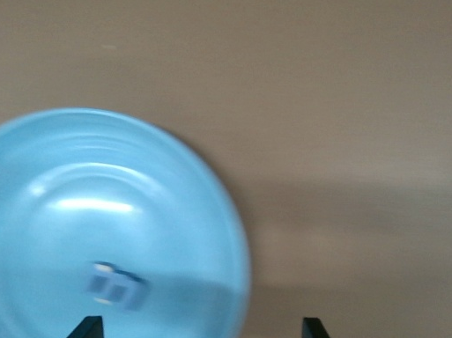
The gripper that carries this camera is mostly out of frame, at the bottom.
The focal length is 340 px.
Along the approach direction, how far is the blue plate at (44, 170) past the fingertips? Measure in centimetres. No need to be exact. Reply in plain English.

Projected onto the approach axis, the distance from the fingertips to the blue plate at (44, 170) comes to 6 cm.

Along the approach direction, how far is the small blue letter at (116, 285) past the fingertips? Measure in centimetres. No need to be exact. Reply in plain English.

Projected onto the approach axis, the distance from the fingertips to the small blue letter at (116, 285) comes to 6 cm.

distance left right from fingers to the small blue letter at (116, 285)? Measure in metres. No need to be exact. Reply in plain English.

Measured left/right from the fingertips, the small blue letter at (116, 285) sits 0.06 m to the left.

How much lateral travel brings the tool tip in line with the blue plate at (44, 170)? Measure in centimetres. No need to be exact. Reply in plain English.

To be in line with the blue plate at (44, 170), the fingertips should slide 11 cm to the left.

